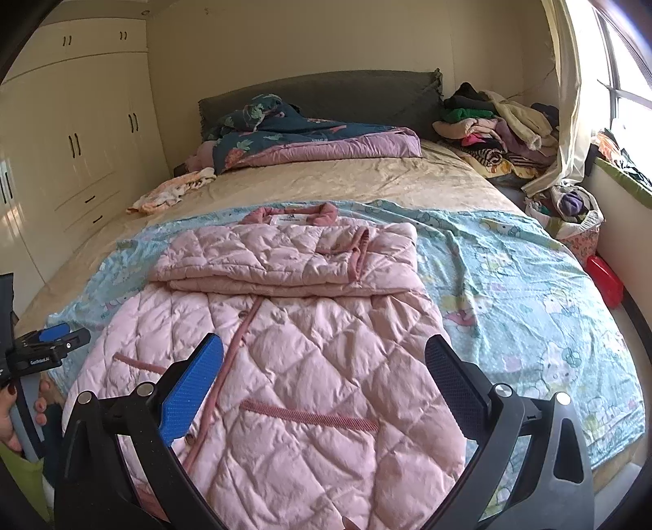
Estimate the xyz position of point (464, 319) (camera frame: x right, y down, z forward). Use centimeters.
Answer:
(20.4, 7.6, 31.9)

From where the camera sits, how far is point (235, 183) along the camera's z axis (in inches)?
43.59

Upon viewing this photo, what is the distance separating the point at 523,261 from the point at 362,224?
1.224ft

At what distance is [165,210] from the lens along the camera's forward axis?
955 mm

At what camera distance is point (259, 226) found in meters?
0.47

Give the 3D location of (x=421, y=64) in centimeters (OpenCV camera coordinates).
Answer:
(85.0, -178.7, 153.0)

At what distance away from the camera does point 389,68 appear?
1.62 meters

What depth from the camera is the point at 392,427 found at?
0.20 m

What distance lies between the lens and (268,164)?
1.28 metres

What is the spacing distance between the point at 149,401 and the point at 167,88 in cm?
317.1

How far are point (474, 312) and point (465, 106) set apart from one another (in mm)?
1669

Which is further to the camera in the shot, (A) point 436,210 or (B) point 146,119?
(B) point 146,119

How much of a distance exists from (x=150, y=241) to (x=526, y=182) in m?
2.04

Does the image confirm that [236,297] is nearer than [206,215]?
Yes

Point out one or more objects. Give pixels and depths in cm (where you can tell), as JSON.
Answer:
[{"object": "basket", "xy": [579, 216]}, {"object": "red box", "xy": [605, 281]}, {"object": "small garment", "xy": [171, 192], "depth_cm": 108.1}, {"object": "dark floral duvet", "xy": [302, 135], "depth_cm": 131.8}]

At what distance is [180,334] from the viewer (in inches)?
12.21

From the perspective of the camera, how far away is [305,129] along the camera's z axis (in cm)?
135.9

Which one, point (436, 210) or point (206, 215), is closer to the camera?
point (436, 210)
